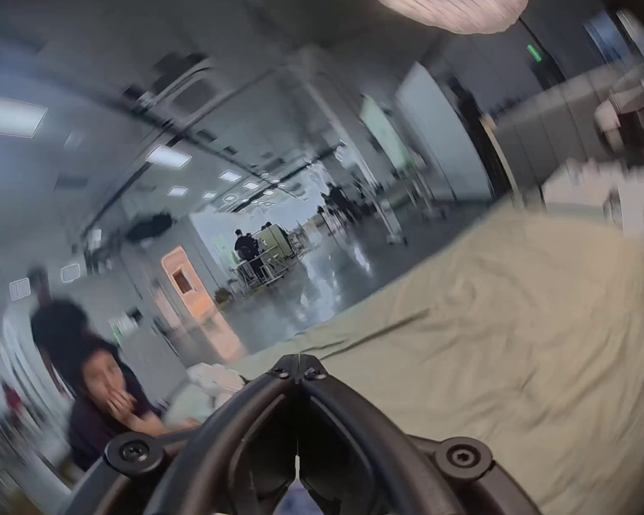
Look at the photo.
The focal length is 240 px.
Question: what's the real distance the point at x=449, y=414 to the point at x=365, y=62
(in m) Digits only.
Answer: 6.56

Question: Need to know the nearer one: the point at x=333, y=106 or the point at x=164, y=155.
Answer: point at x=164, y=155

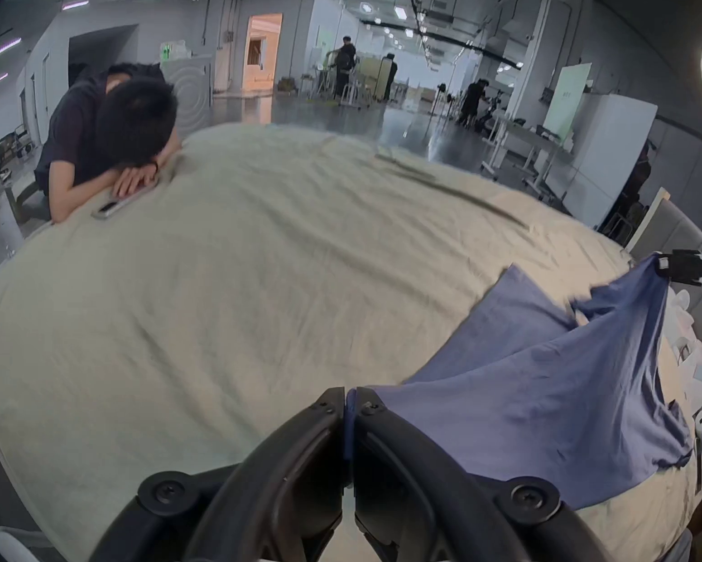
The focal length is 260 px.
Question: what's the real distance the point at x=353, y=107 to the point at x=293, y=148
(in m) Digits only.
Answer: 4.93

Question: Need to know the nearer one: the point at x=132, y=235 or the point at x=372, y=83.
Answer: point at x=132, y=235

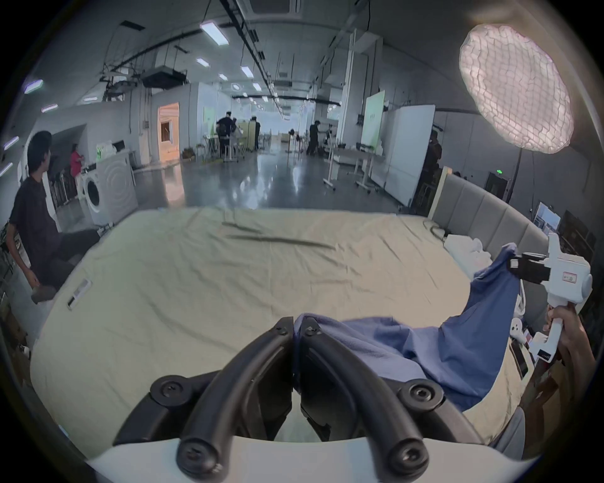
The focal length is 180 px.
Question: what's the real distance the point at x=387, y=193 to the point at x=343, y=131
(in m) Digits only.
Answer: 3.00

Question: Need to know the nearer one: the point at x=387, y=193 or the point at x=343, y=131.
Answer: point at x=387, y=193

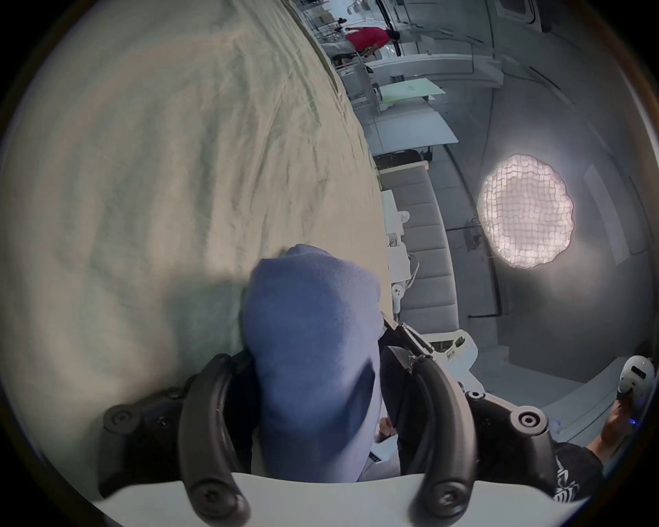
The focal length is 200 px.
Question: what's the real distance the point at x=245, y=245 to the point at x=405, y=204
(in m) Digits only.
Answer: 1.26

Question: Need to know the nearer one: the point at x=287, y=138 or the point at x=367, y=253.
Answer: point at x=287, y=138

